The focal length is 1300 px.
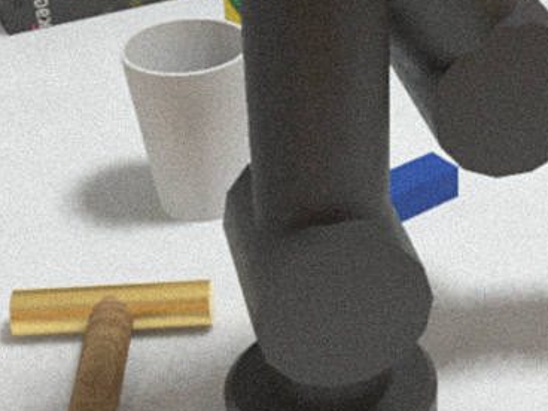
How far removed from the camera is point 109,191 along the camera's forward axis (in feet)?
2.910

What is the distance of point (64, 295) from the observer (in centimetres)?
74.7

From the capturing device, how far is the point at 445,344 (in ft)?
2.377

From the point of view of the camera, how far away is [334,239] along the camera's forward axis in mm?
561

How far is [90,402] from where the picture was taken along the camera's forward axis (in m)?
0.670

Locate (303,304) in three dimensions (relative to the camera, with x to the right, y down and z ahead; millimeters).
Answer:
(13, 43, 573)

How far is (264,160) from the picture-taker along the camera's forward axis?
56.6 centimetres

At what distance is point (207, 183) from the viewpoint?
0.828 metres

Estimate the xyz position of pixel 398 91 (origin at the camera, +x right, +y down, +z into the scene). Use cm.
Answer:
(9.3, -8.6, 97.8)

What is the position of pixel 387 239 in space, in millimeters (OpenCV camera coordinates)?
(50, 15, 568)

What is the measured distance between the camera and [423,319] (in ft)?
1.940

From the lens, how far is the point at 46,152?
936 mm
